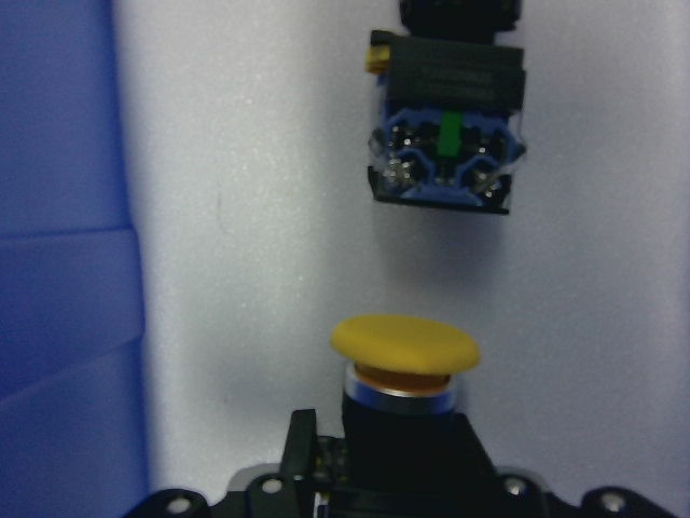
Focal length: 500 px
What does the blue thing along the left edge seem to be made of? It appears to be made of smooth plastic.
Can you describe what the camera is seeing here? A black gripper at the bottom of the view is at a push button with a wide yellow cap, over a pale, slightly shiny surface. Further up lies a black and blue electrical part with metal screws and a small green piece, and a blue surface runs down the left side.
depth of the spot at pixel (120, 32)
Reply in plain English. The spot at pixel (120, 32) appears at a camera distance of 15.1 centimetres.
From where this photo was taken, how far away is the yellow button @ (405, 343)? Reply in plain English. The estimated depth of the yellow button @ (405, 343) from the camera is 13.3 centimetres.
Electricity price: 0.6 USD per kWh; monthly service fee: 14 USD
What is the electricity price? 0.6 USD per kWh
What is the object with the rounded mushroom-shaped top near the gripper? It looks like a mushroom-head push button.
